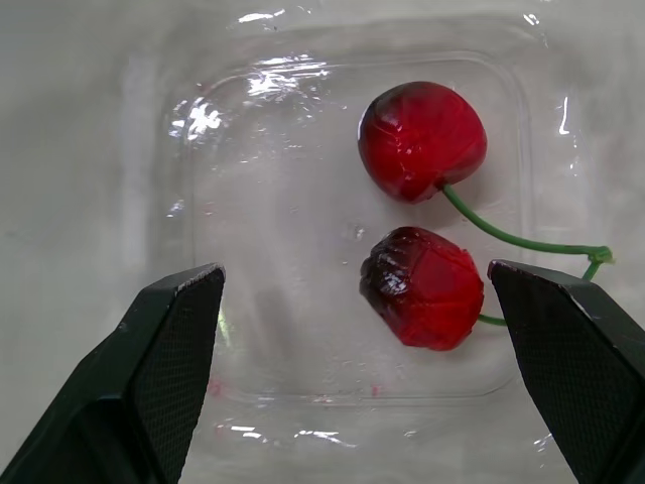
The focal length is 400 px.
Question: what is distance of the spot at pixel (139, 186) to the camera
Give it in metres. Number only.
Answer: 0.12

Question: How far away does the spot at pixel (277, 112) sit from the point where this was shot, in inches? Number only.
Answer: 5

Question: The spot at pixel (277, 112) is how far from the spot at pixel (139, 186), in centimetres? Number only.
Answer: 5

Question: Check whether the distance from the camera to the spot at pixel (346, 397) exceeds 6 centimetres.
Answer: Yes

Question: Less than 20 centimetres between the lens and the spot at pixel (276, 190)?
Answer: Yes

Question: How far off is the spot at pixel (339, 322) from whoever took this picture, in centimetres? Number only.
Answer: 12

